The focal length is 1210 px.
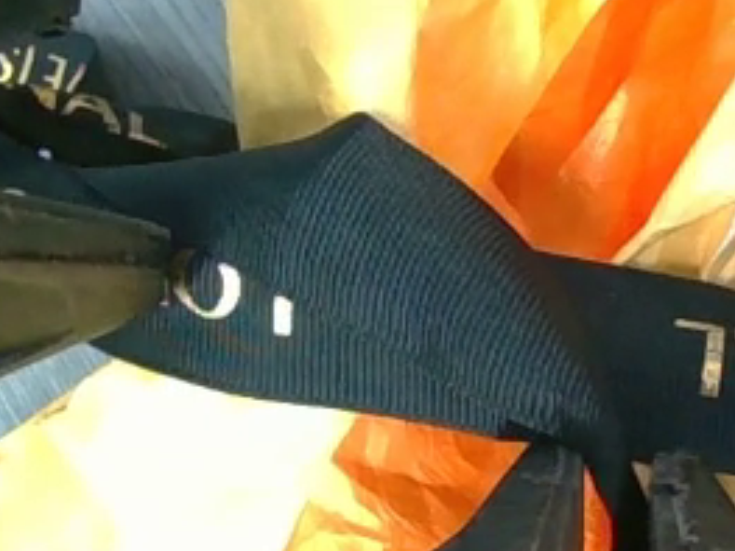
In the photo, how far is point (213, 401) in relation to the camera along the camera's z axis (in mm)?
164

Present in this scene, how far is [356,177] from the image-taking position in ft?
0.487

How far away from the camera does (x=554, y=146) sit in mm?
159

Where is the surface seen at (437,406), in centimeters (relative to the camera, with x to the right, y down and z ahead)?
(0.9, 1.6, 14.6)

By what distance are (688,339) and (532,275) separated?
0.070 ft

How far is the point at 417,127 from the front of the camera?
15.1 cm

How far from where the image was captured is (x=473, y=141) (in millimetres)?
157

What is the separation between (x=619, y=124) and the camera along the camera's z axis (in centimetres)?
15.6

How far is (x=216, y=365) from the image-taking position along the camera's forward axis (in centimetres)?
15.6

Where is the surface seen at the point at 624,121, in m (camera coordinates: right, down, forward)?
(0.034, -0.020, 0.156)

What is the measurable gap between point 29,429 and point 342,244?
0.184 ft

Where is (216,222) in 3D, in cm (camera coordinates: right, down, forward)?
(-1.7, -0.6, 15.5)

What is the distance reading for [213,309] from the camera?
0.510 ft

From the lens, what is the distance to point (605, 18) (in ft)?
0.475

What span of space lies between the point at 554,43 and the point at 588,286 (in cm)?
3.3

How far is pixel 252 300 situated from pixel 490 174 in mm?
34
